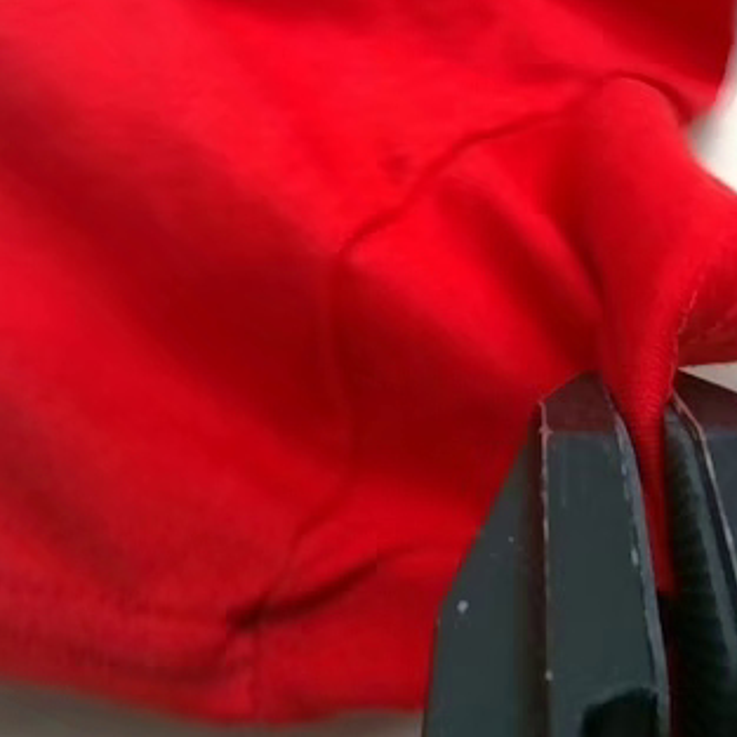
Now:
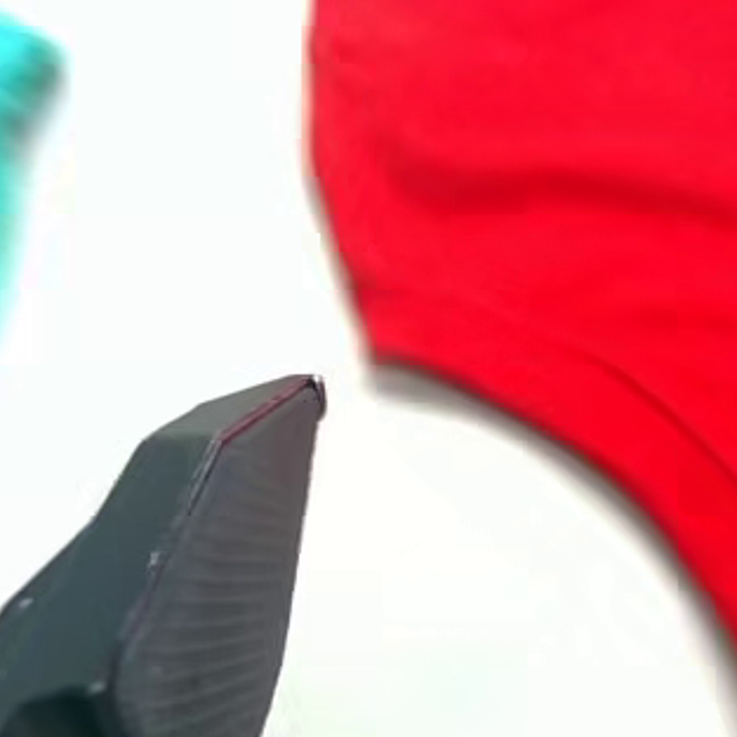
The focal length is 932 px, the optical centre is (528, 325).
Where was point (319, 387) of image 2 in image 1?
on the gripper
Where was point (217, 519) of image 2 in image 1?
on the gripper
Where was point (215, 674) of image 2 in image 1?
on the gripper
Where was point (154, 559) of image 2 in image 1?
on the gripper
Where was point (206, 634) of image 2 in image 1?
on the gripper
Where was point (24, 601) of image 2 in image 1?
on the gripper
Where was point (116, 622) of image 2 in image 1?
on the gripper
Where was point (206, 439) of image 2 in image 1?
on the gripper
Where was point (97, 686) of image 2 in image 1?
on the gripper
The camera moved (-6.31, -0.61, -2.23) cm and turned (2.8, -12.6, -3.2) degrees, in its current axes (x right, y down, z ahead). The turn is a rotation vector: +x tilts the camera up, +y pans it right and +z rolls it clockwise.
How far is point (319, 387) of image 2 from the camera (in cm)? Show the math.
In image 1: it moves with the camera, so can't triangulate
Depth by eye ≈ 10.1 cm
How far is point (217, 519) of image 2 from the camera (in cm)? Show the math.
In image 1: it moves with the camera, so can't triangulate
Depth by eye ≈ 7.1 cm
